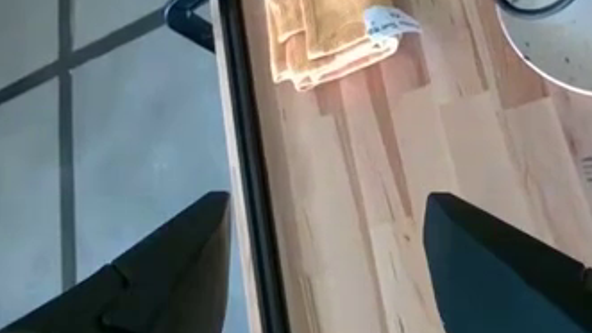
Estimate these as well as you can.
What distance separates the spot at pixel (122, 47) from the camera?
2068 mm
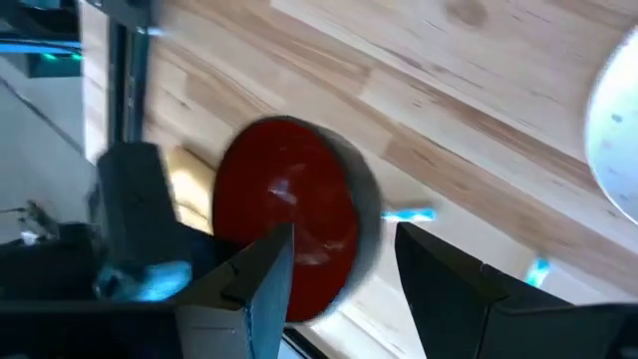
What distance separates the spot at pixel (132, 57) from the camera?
489 mm
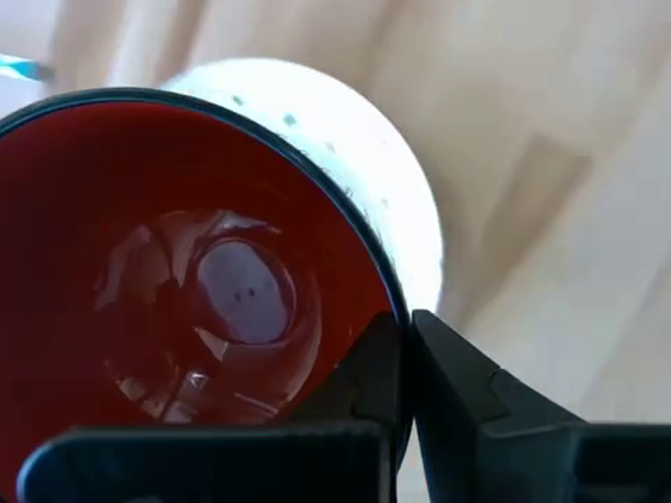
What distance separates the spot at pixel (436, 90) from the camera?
221 mm
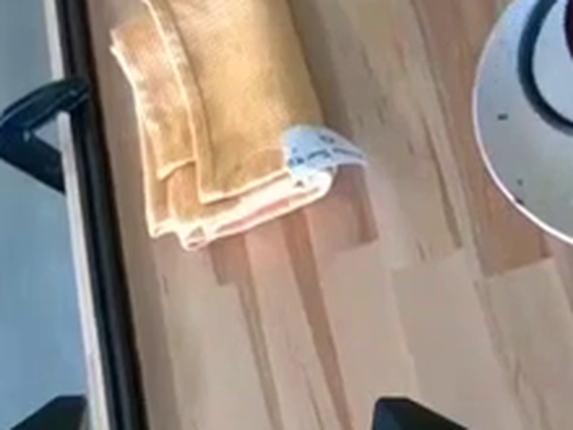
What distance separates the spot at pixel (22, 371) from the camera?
1703 mm
